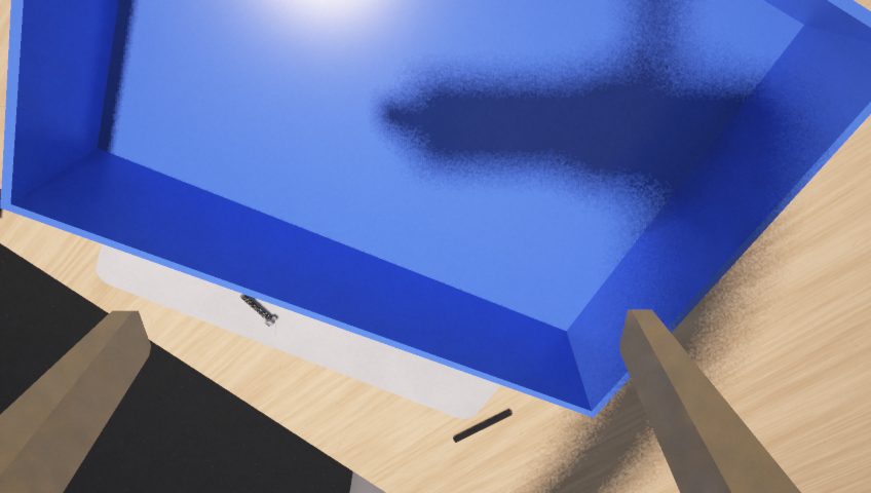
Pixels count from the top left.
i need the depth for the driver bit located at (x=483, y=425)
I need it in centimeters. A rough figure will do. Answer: 41
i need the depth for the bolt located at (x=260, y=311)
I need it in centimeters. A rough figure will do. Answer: 35
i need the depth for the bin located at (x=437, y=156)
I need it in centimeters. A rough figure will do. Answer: 29
